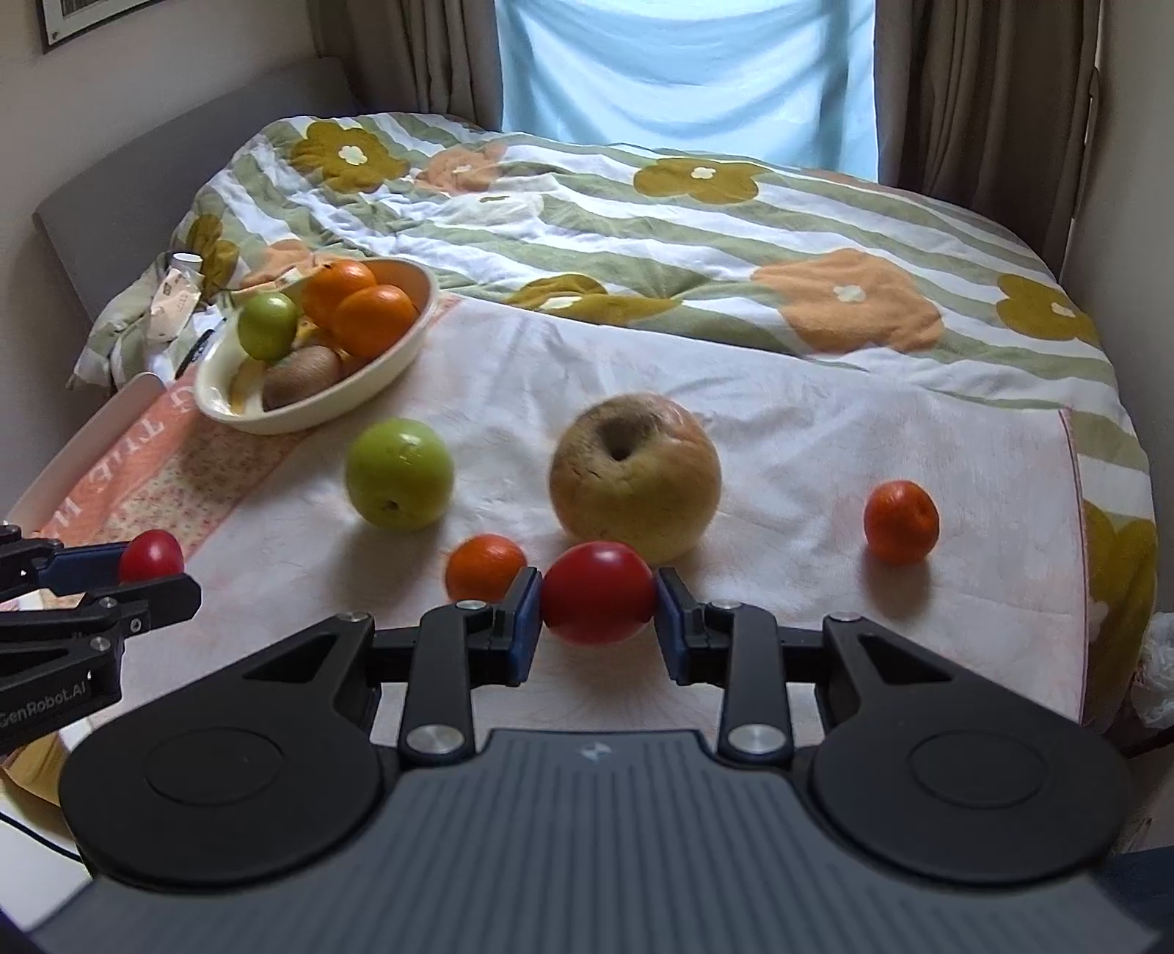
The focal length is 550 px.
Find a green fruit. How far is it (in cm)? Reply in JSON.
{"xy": [397, 465], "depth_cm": 23.9}
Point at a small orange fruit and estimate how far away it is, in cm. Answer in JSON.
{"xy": [902, 528], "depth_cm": 21.4}
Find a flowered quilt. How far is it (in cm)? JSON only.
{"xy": [817, 266], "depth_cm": 76.0}
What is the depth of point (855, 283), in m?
0.71
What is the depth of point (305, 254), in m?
0.97
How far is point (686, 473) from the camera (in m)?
0.20
